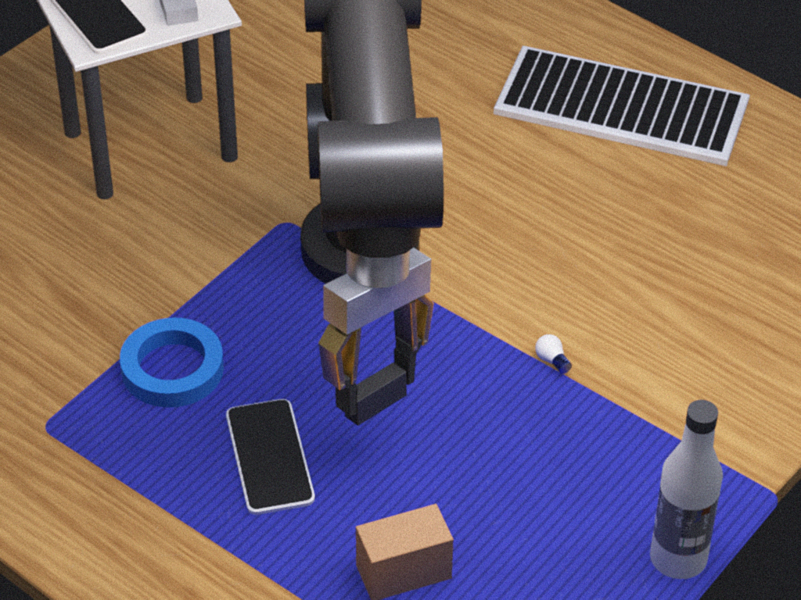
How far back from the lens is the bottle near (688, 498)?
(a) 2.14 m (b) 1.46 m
a
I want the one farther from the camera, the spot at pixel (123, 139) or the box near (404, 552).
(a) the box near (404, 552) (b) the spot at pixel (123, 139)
b
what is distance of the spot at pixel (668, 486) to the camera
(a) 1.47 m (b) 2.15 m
b
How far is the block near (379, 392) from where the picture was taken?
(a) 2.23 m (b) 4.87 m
a
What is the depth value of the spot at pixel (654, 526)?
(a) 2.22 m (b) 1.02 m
a
